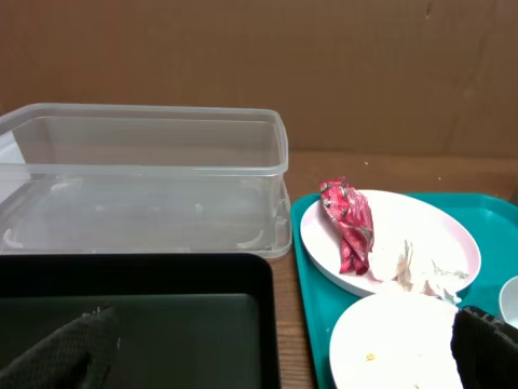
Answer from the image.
Question: Could you estimate how far the plate seen at 437,243 is from the fingertips of the gripper (cm)? Answer in JSON.
Answer: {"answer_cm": 33.7}

Question: would 40 centimeters of forward travel leave the gripper short of the wrapper seen at 349,225
Answer in JSON.
Answer: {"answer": false}

Question: Operator question: is the wrapper seen at 349,225 to the gripper's left in this view? Answer in JSON.
Answer: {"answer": false}

